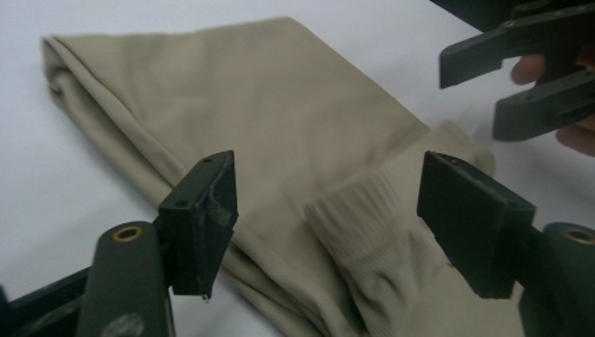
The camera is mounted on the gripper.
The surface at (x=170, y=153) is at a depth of 0.142 m.
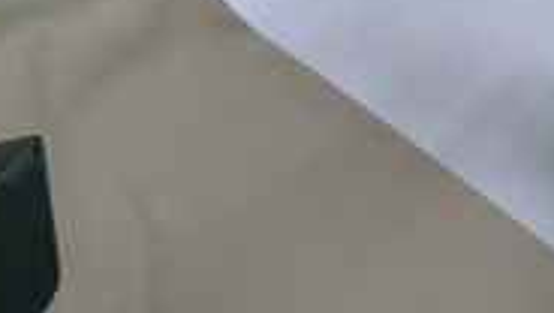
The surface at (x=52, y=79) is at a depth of 0.258 m.
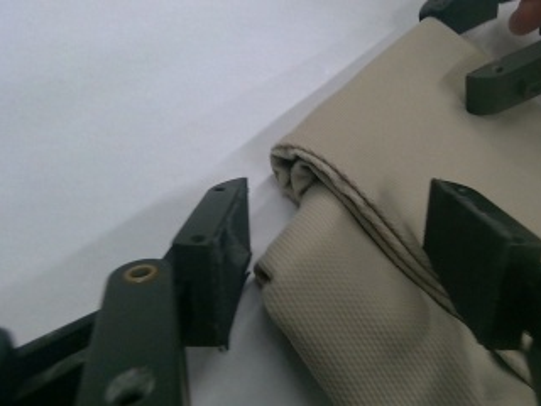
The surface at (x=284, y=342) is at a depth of 0.099 m.
